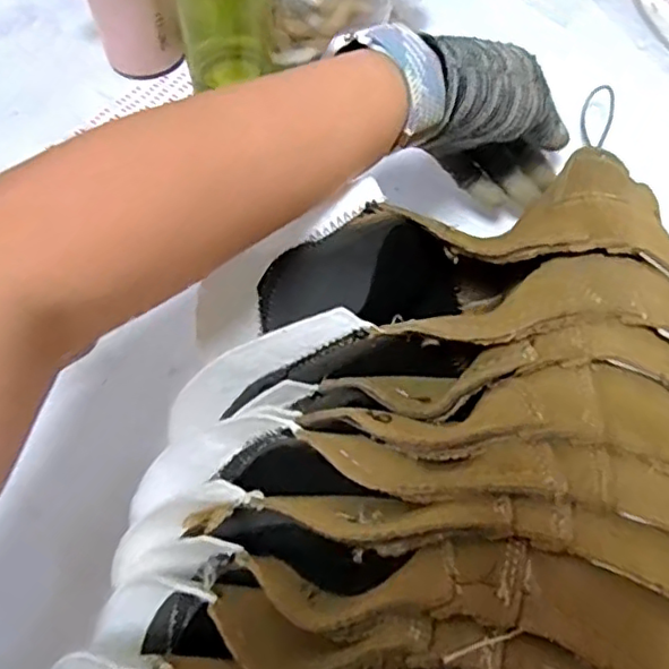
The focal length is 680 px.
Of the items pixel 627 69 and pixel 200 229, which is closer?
pixel 200 229

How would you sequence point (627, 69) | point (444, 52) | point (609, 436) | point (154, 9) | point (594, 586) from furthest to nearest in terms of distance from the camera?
point (627, 69) > point (154, 9) > point (444, 52) > point (609, 436) > point (594, 586)

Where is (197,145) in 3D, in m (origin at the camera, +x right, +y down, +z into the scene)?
(-0.052, -0.073, 0.251)

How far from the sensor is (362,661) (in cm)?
21.1

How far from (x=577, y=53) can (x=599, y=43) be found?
27mm

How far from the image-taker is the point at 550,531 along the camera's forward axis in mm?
213

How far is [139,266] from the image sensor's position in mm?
243

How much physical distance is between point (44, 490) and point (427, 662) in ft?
0.906

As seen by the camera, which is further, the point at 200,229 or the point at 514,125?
the point at 514,125

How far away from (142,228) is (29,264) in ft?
0.130

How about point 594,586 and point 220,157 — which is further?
point 220,157

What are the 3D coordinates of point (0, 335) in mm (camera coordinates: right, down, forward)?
(-106, -1, 217)

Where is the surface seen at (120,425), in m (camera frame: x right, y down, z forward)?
(-0.129, 0.052, 0.420)

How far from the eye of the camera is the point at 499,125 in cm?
34.9

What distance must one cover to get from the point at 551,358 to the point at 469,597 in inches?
3.66

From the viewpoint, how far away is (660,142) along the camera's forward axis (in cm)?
50.9

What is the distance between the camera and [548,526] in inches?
8.42

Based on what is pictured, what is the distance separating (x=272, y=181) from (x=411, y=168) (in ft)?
0.718

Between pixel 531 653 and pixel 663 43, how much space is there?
0.541 metres

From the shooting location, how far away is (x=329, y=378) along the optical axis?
0.984 ft

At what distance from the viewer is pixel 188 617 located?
1.009ft

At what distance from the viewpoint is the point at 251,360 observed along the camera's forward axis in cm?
29.4

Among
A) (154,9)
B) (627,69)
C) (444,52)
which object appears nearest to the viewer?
(444,52)
